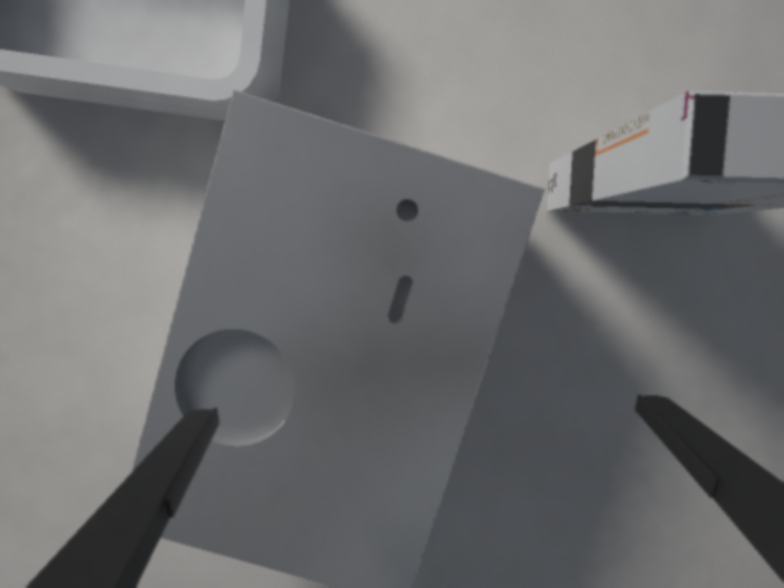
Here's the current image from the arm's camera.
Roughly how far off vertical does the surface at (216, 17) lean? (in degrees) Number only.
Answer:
90
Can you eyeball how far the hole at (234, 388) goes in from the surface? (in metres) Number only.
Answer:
0.004
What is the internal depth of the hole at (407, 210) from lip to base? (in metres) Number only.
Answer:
0.008
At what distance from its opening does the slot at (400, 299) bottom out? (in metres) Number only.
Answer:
0.005
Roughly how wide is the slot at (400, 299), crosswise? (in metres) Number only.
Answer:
0.004
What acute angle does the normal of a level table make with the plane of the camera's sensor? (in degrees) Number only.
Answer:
84
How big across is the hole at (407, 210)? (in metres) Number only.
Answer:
0.006
